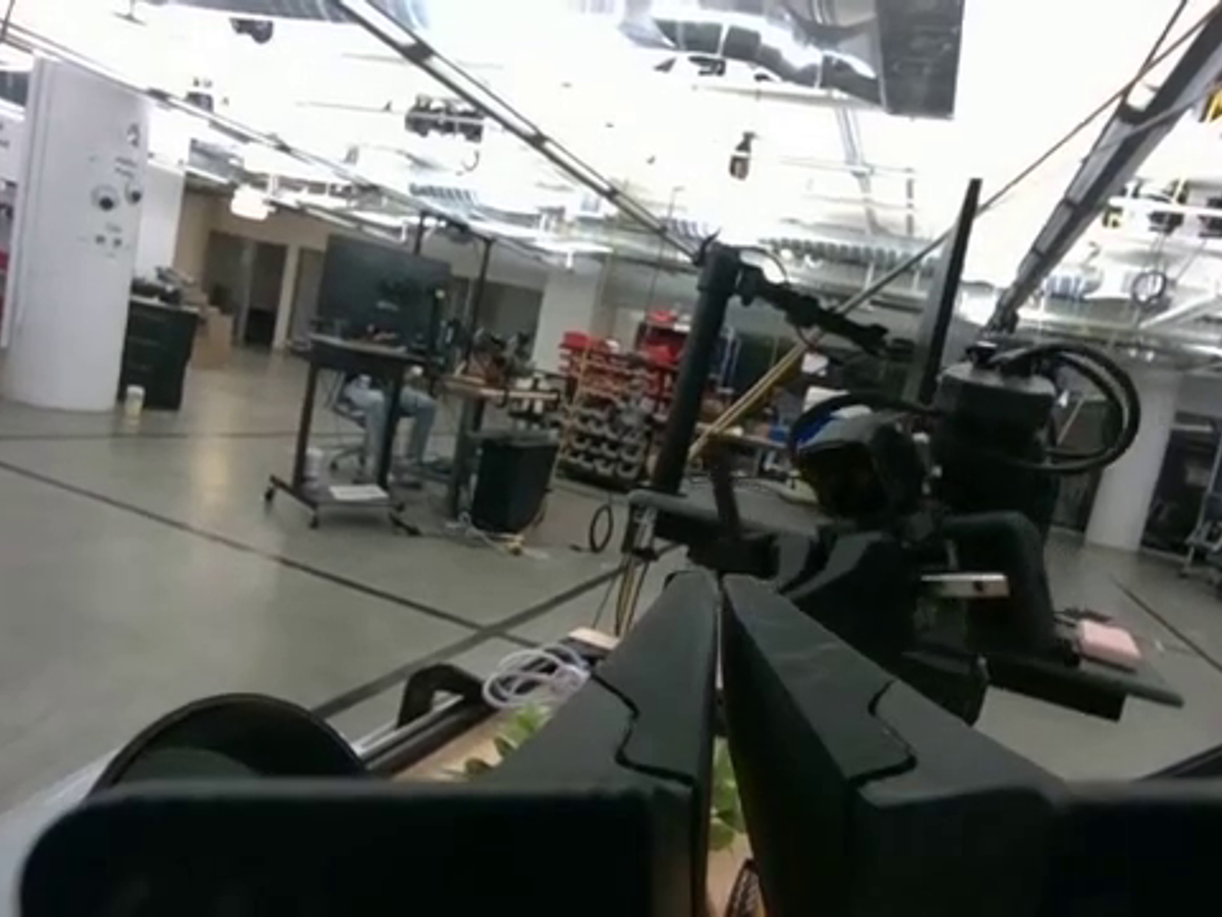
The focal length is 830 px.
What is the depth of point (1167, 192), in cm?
425.8
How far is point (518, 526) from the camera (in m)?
4.040
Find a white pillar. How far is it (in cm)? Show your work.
Position in the image: (72, 245)
Edges: (54, 405), (94, 77)
Size in the image = √((94 − 54)² + (405 − 77)²) = 330 px
Actual size ≈ 165.4 cm
Distance = focal length × actual size / size in the image = 830 × 165.4 / 330 = 416.0 cm
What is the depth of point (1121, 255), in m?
4.612
